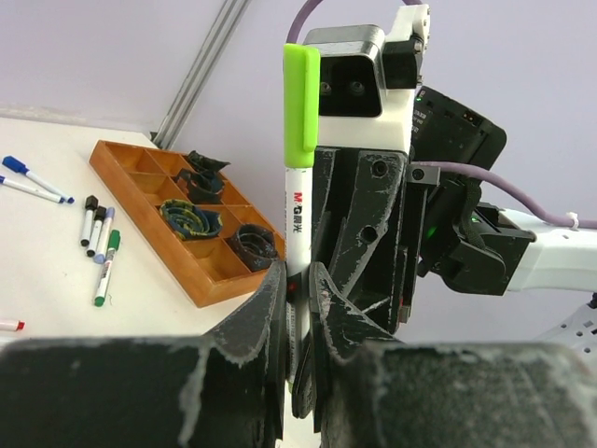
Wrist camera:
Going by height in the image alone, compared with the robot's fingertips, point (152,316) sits lower.
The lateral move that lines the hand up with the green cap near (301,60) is 0.2 cm right.
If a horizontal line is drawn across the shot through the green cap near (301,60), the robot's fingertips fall below it.
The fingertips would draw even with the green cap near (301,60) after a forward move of 3.5 cm.
